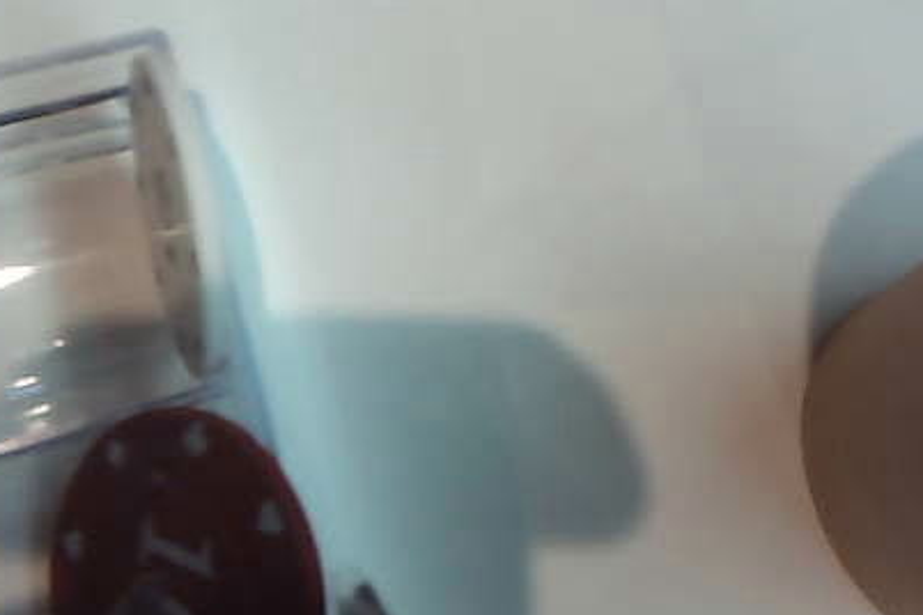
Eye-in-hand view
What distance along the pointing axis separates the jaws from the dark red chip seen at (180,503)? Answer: roughly 0.006 m
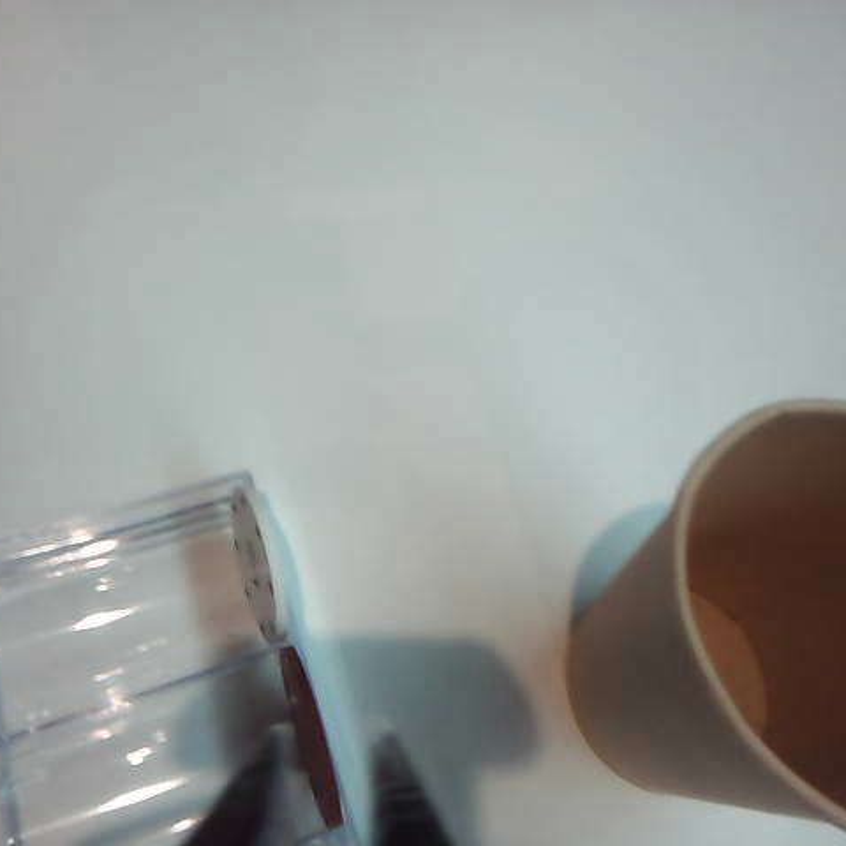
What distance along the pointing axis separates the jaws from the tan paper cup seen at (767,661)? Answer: roughly 0.087 m
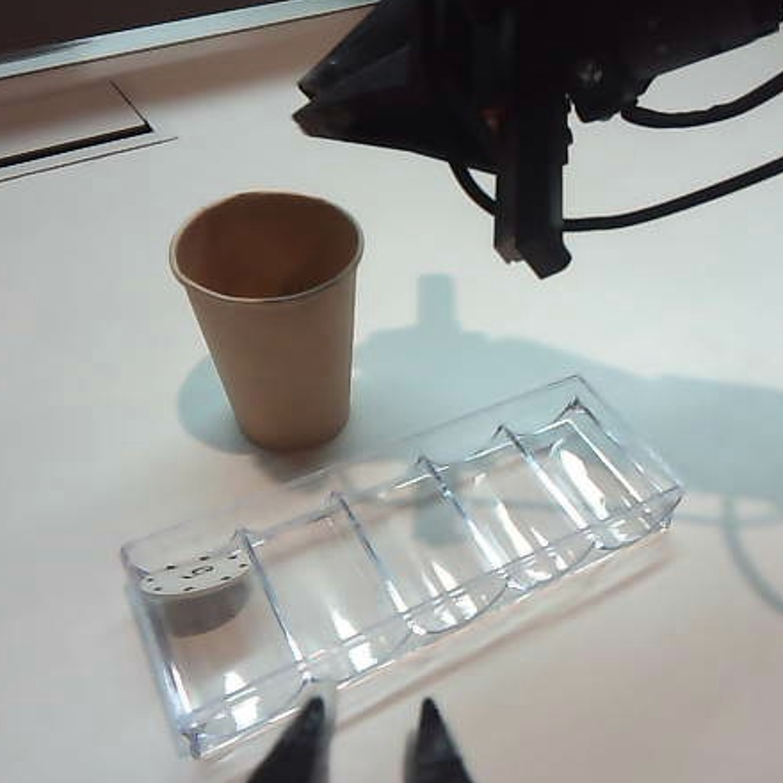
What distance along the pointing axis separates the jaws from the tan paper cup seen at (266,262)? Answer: roughly 0.276 m
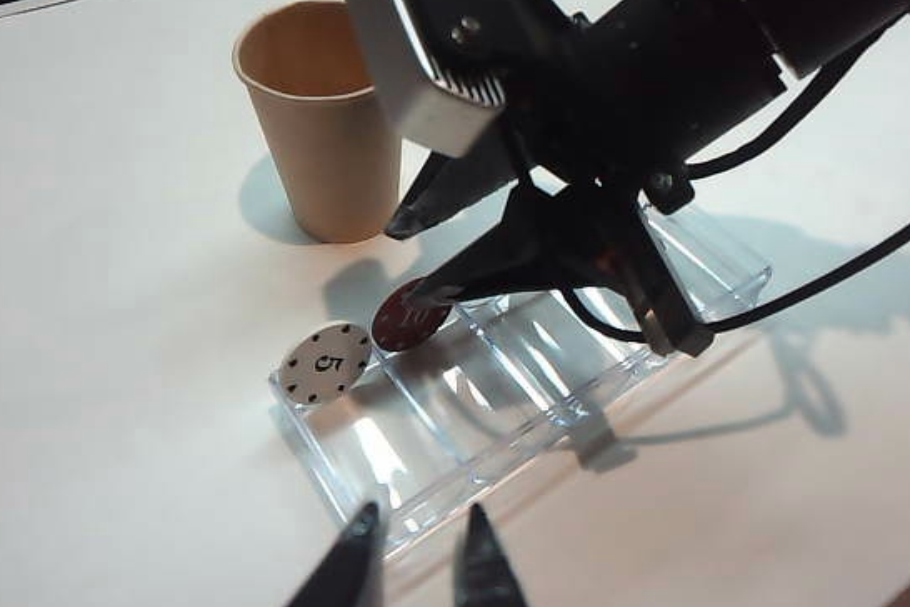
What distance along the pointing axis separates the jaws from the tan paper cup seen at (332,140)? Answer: roughly 0.221 m
